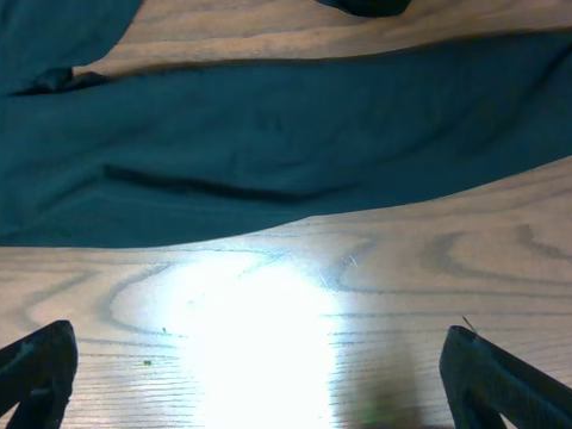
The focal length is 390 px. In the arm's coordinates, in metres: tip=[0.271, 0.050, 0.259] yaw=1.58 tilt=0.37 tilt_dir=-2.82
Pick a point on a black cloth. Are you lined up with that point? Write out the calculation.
Black cloth: pixel (43, 159)
Where the gripper would land: (293, 227)
Offset right in the picture ≈ -0.243 m
Offset up in the picture ≈ 0.063 m
Picture right, in the arm's axes = (cos(yaw), sin(yaw)) = (cos(1.58), sin(1.58)) = (-0.009, 1.000)
Picture up, in the arm's axes = (-sin(yaw), cos(yaw)) = (-1.000, -0.009)
Move = offset right * picture right + offset up * picture up = -0.243 * (-0.009, 1.000) + 0.063 * (-1.000, -0.009) = (-0.061, -0.244) m
New position = tip + move = (0.271, 0.050) + (-0.061, -0.244) = (0.210, -0.194) m
Length of the move = sqrt((-0.061)^2 + (-0.244)^2) = 0.252 m
Lined up (within 0.02 m)? 0.252 >= 0.02, so no
